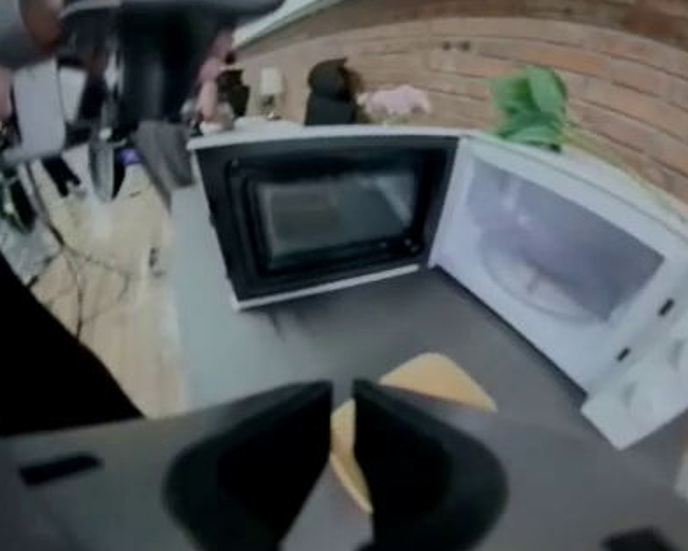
Say which is more distant from the camera: the spot at (578,267) or the spot at (309,116).

The spot at (309,116).

Give me the range from the camera to the spot at (304,144).

26.8 centimeters.

Depth reading at the spot at (269,183)?

28.6 centimeters.

What distance is the spot at (297,51) from the camera at?

131.1 centimeters.

What's farther from the viewpoint: the spot at (301,253) or the spot at (481,39)?

The spot at (481,39).

Give me the direct distance from the spot at (301,253) to the spot at (269,183).

12.7 centimeters.

